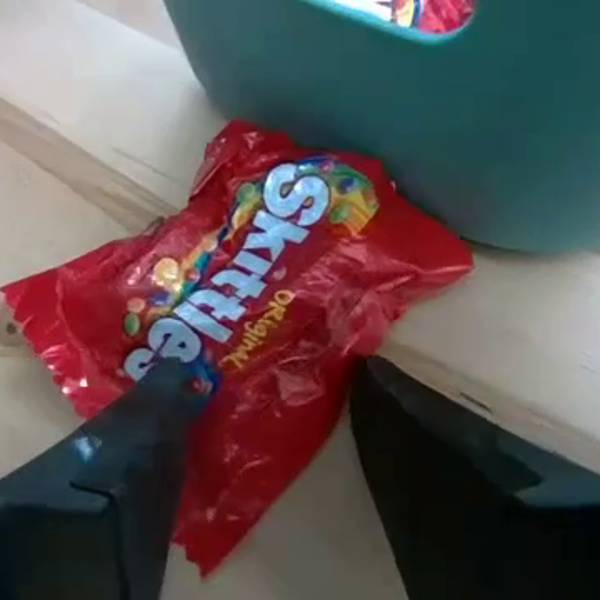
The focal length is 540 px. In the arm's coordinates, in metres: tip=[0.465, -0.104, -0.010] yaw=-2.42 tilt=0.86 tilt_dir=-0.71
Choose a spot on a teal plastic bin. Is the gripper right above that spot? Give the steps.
Teal plastic bin: at (550, 119)
Where the gripper would land: (284, 389)
Gap right in the image ~ 0.043 m
Gap up in the image ~ 0.023 m
Image right, in the arm's axes = (cos(yaw), sin(yaw)) = (cos(-2.42), sin(-2.42)) = (-0.751, -0.661)
Image up, in the arm's axes = (-sin(yaw), cos(yaw)) = (0.661, -0.751)
Move = gap right * image right + gap up * image up = 0.043 * (-0.751, -0.661) + 0.023 * (0.661, -0.751) = (-0.017, -0.046) m
Target = tip + move = (0.465, -0.104) + (-0.017, -0.046) = (0.448, -0.150) m
Length of the move = sqrt((-0.017)**2 + (-0.046)**2) = 0.049 m
Lined up (within 0.02 m)? 0.049 >= 0.02, so no
